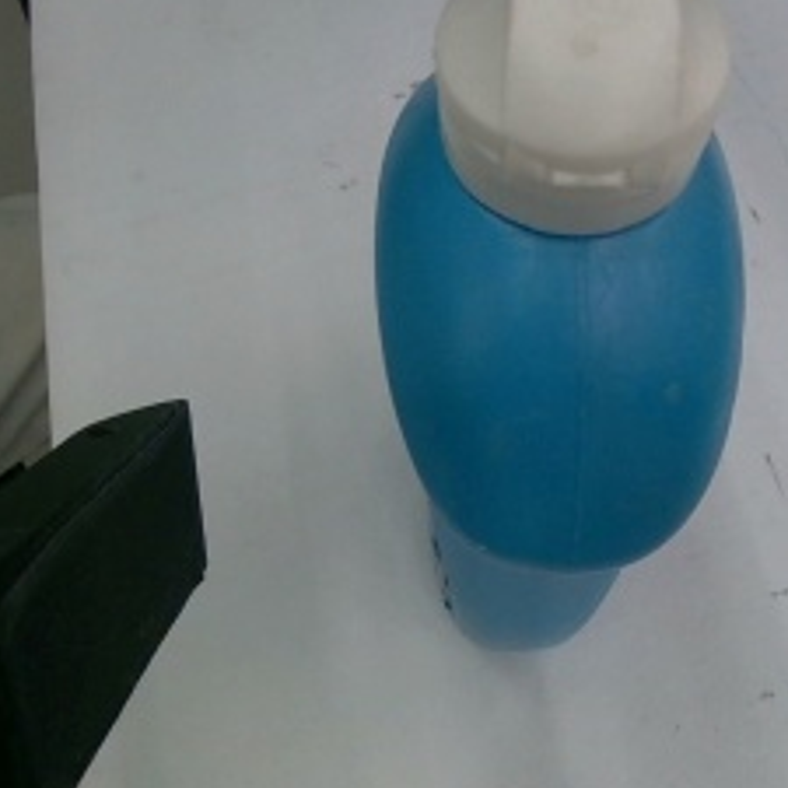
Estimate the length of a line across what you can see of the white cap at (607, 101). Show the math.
True span ~ 2.9 cm
Endpoints: (439, 101), (716, 101)
Span in the image = 716 - 439 = 277 px
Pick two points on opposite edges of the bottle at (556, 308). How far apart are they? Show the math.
True span ~ 4.8 cm
Endpoints: (379, 308), (740, 308)
Span in the image = 740 - 379 = 361 px
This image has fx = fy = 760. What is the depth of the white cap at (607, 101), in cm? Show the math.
Distance = focal length * true span / span in the image = 760 * 2.9 / 277 = 8.0 cm
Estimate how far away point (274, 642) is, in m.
0.24
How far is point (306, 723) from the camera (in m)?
0.23
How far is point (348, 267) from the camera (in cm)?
29.5
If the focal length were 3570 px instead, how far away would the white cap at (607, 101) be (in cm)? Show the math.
Distance = focal length * true span / span in the image = 3570 * 2.9 / 277 = 37.4 cm
